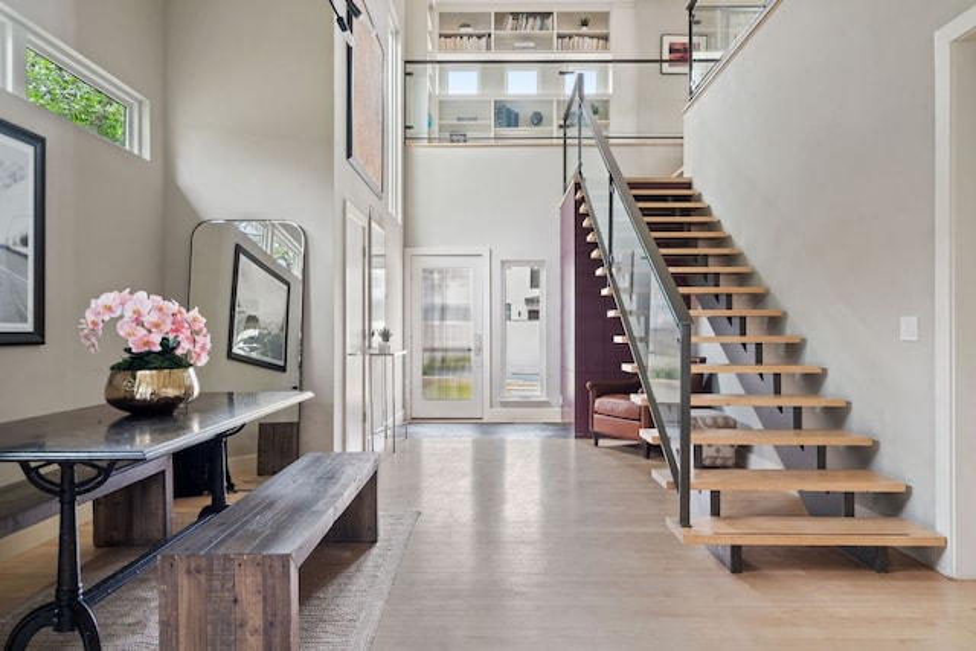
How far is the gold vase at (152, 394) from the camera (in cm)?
264.1
